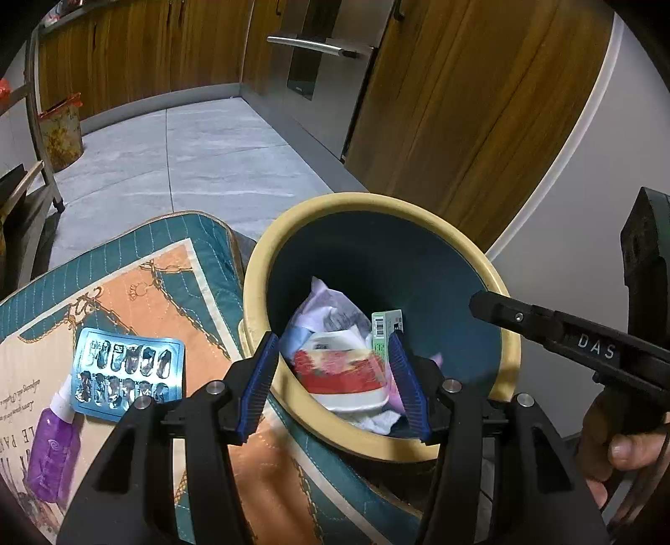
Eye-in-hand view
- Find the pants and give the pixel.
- Not in this picture.
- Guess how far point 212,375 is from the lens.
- 155 mm.
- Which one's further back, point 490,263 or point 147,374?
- Point 490,263.
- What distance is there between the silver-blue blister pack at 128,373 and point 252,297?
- 112 mm.
